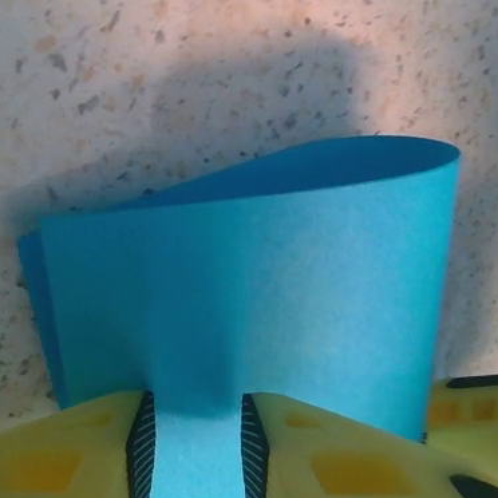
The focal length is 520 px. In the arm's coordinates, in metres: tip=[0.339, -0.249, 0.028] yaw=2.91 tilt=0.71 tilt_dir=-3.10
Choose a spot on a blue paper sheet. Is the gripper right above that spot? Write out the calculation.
Blue paper sheet: at (281, 272)
Spot straight below the gripper: (185, 405)
Offset right in the image: about 0.018 m
Offset up in the image: about 0.024 m
Image right, in the arm's axes = (cos(yaw), sin(yaw)) = (cos(2.91), sin(2.91)) = (-0.973, 0.230)
Image up, in the arm's axes = (-sin(yaw), cos(yaw)) = (-0.230, -0.973)
Move = offset right * image right + offset up * image up = 0.018 * (-0.973, 0.230) + 0.024 * (-0.230, -0.973) = (-0.023, -0.019) m
Goal = tip + move = (0.339, -0.249) + (-0.023, -0.019) = (0.316, -0.268) m
Distance to move = sqrt((-0.023)^2 + (-0.019)^2) = 0.030 m
Lined up (within 0.02 m)? 0.030 >= 0.02, so no
